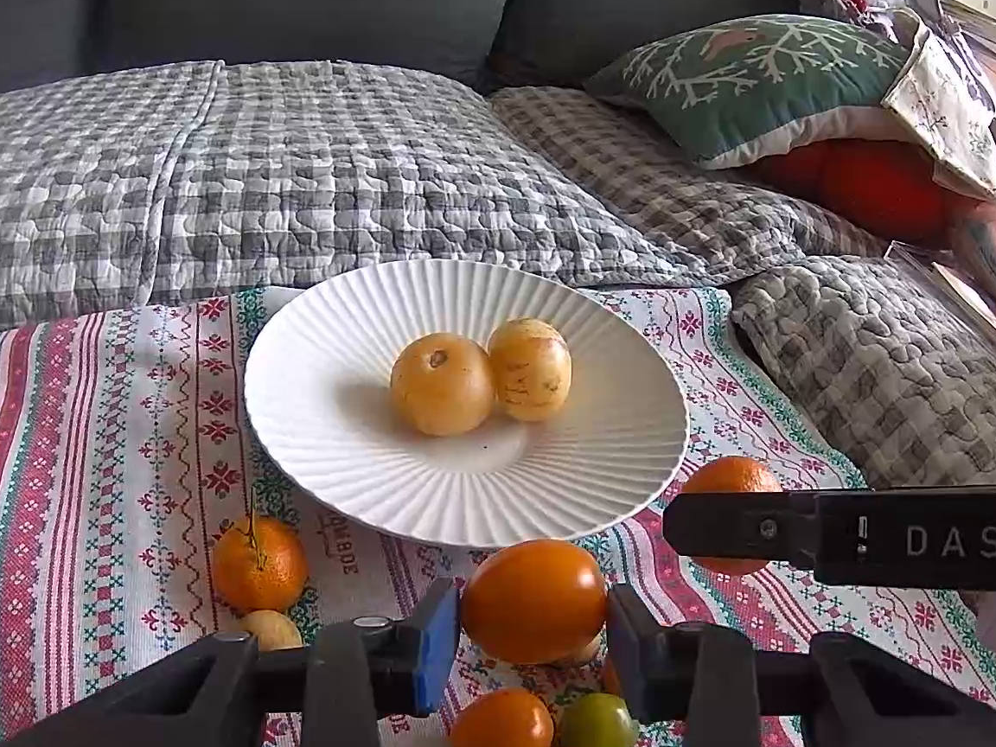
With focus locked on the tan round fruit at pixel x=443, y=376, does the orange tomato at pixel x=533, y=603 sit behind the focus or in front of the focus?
In front of the focus

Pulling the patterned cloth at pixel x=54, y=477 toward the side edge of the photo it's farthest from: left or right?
Right

